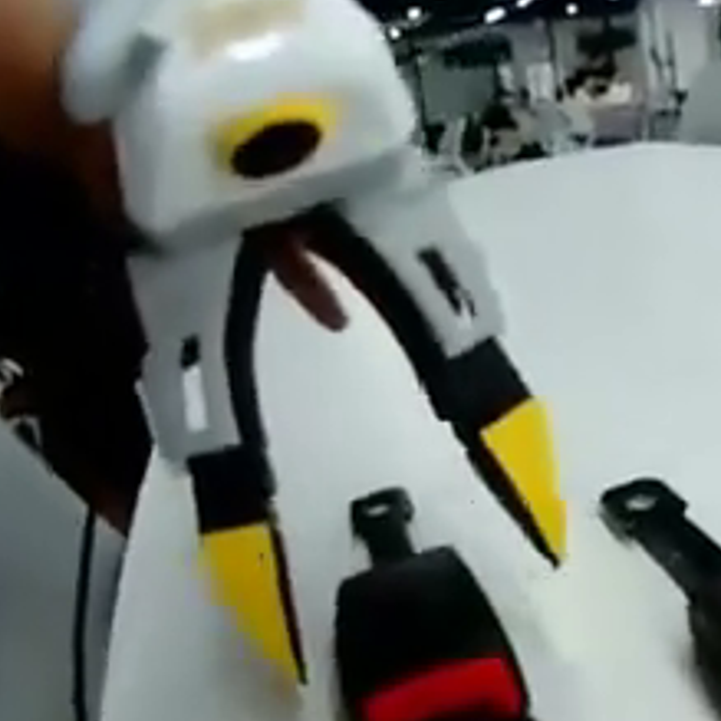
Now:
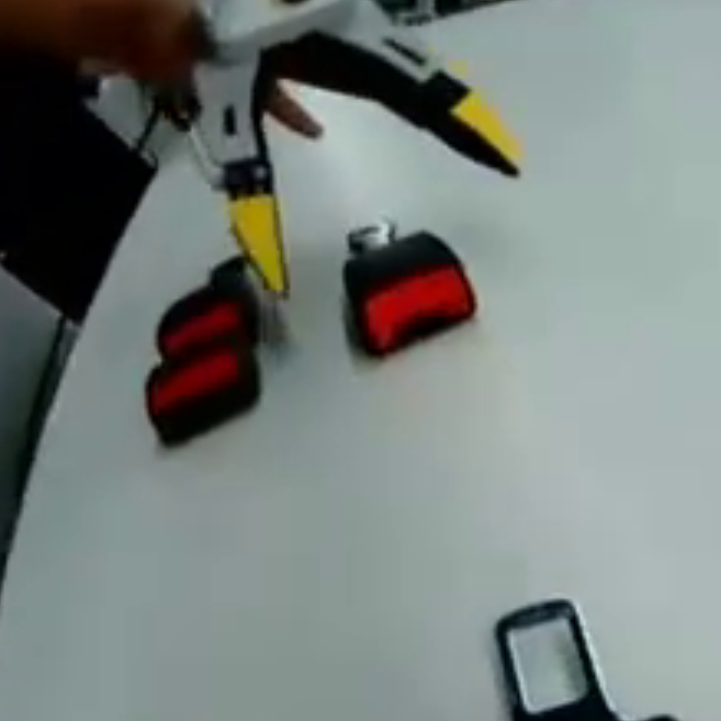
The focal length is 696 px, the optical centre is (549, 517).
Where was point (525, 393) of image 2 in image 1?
out of view
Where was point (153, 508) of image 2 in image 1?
out of view
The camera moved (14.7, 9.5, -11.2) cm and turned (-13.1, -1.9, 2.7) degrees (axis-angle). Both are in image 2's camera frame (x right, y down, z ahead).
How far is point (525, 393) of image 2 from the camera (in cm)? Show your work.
Same point in image 1: out of view, so can't triangulate
Depth ≈ 24.7 cm
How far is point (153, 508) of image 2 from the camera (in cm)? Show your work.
Same point in image 1: out of view, so can't triangulate
Depth ≈ 25.1 cm
